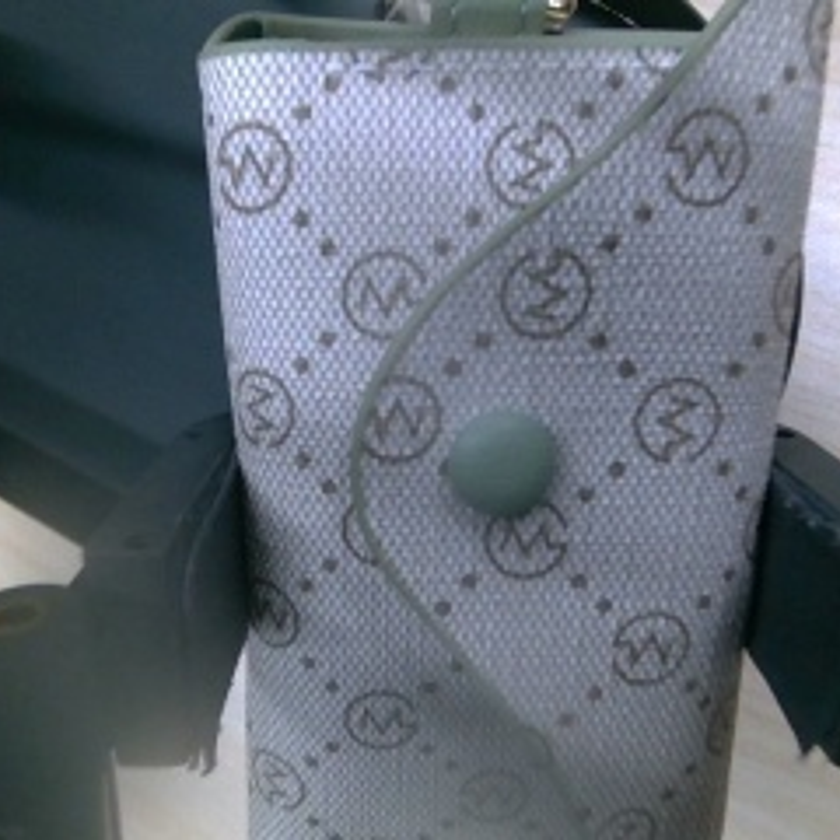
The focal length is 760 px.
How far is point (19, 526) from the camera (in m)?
0.22
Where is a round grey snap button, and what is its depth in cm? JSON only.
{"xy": [502, 456], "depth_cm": 7.1}
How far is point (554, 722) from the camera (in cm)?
8.0
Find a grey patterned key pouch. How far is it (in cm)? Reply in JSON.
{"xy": [512, 194], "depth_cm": 6.5}
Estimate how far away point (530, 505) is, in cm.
7.3
